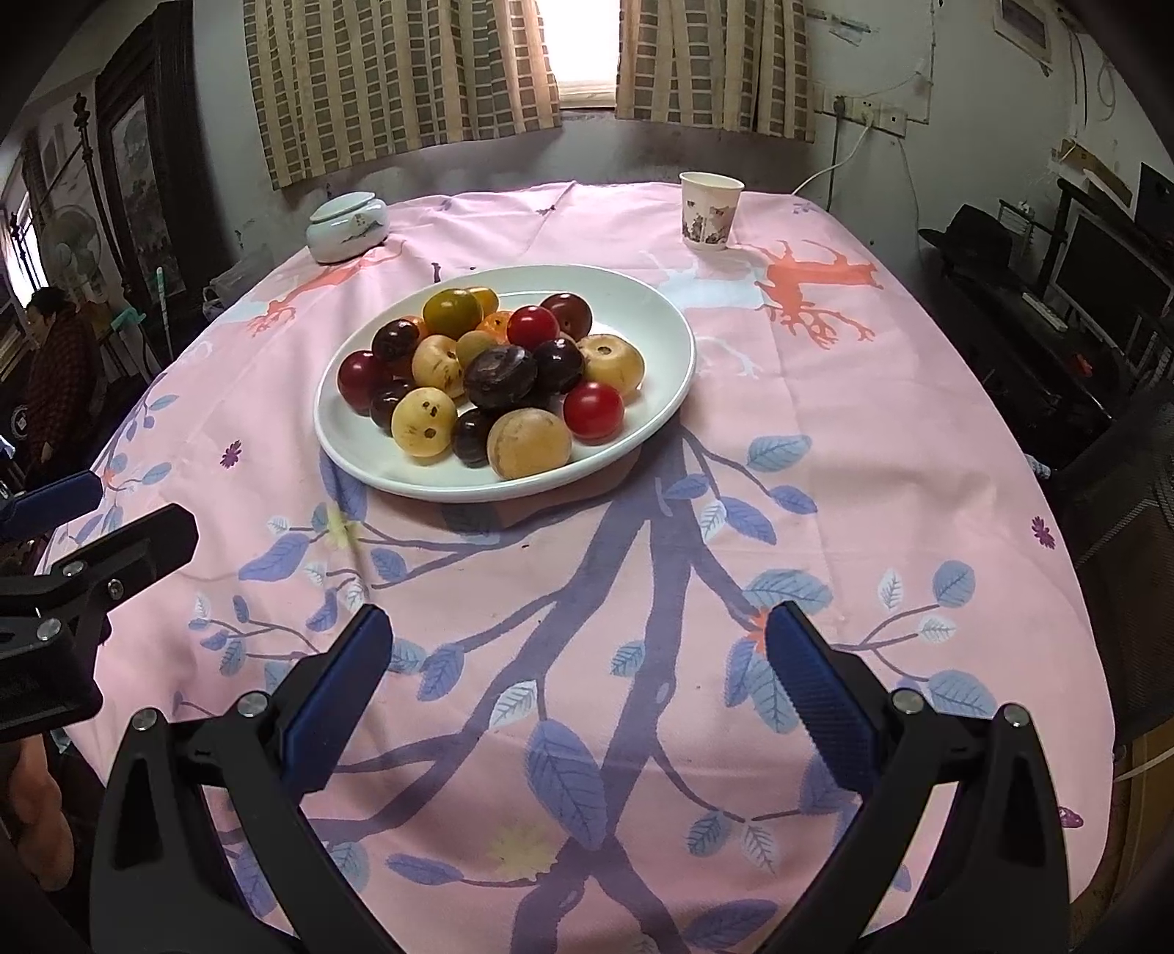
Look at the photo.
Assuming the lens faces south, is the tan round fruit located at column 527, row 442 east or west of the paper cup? East
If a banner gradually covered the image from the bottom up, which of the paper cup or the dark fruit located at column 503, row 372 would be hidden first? The dark fruit
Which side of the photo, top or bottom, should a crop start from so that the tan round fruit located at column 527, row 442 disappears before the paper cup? Bottom
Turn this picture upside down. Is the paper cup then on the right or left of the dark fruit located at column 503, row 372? Left
